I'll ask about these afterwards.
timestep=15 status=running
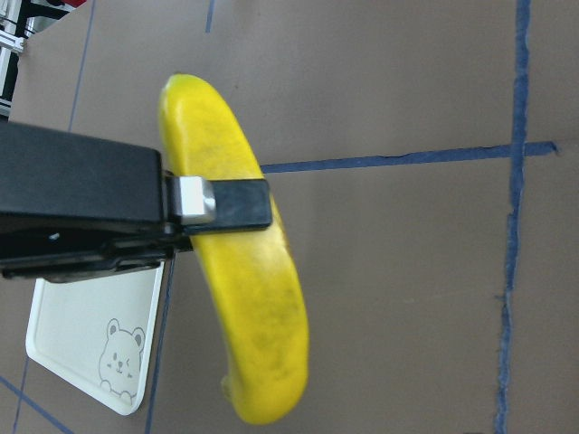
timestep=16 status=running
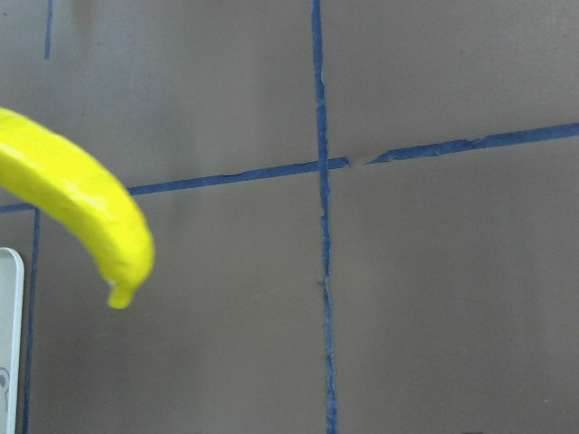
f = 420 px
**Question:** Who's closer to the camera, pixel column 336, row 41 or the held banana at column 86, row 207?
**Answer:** The held banana at column 86, row 207.

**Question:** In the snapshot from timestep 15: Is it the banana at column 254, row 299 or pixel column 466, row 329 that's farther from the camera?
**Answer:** Pixel column 466, row 329.

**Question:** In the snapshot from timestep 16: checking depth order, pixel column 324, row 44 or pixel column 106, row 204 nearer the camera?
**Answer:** Pixel column 106, row 204.

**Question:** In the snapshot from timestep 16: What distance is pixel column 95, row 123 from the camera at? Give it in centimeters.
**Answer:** 52.6 cm.

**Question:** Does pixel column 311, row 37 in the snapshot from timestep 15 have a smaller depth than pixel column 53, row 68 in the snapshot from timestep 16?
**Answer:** Yes.

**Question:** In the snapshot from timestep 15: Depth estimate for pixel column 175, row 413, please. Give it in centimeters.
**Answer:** 49.8 cm.

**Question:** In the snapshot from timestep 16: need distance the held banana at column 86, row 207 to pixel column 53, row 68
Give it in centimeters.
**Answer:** 45.8 cm.

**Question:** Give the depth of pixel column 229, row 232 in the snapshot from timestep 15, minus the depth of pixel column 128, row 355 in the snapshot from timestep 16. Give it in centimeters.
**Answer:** -30.5 cm.

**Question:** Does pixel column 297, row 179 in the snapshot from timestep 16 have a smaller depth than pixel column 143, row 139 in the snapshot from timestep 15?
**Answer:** Yes.

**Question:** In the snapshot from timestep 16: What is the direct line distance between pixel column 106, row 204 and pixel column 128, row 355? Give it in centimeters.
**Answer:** 29.6 cm.

